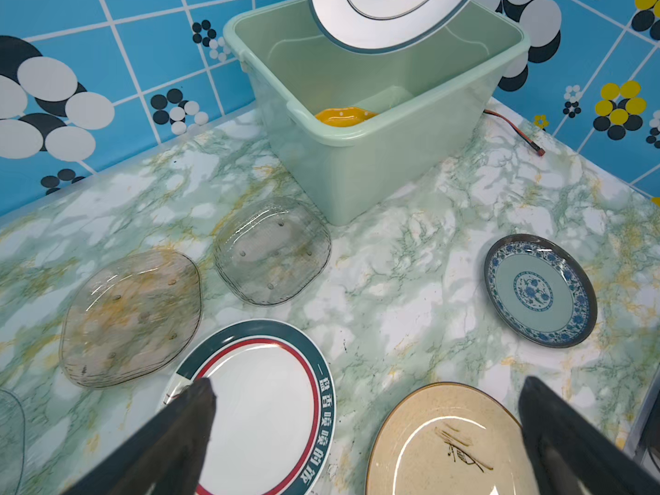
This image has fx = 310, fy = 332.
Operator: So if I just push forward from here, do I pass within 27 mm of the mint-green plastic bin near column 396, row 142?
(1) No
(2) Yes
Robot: 1
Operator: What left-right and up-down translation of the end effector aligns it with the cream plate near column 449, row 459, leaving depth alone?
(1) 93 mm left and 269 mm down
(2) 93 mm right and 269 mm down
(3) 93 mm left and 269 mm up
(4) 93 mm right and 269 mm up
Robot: 2
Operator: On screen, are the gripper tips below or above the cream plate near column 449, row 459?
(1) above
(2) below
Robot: 1
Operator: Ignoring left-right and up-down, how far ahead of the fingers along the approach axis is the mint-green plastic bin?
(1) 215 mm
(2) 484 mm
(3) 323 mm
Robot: 3
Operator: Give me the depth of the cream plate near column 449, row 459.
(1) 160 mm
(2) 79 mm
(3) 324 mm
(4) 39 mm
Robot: 3
